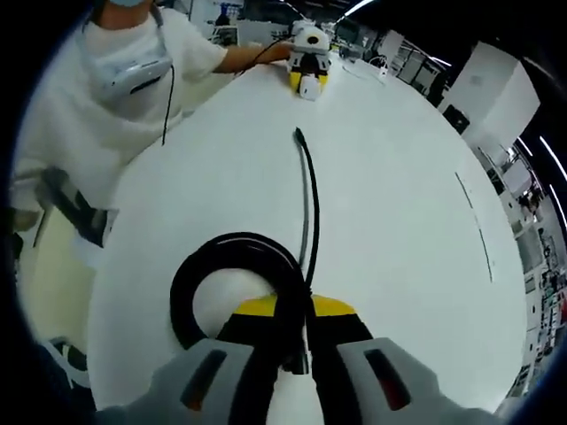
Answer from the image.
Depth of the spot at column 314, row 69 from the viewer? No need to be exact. About 30 cm from the camera.
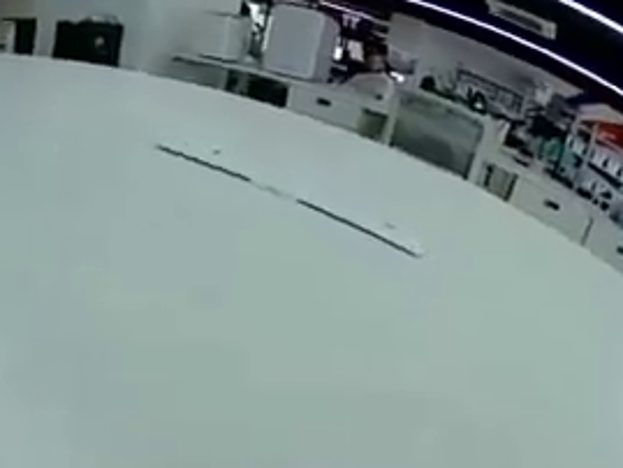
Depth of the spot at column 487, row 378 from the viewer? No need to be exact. About 27 cm from the camera.
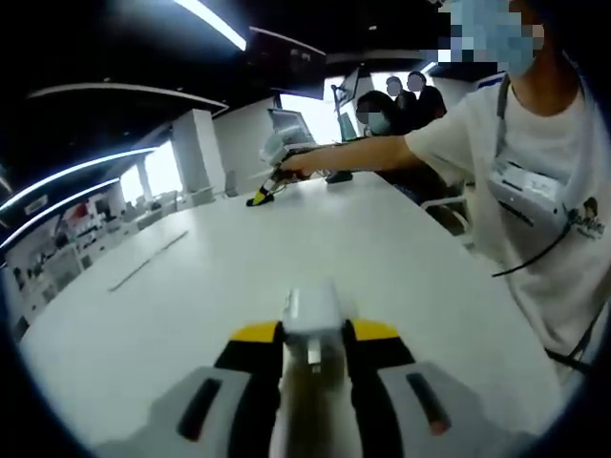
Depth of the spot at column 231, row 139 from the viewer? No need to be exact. About 471 cm from the camera.
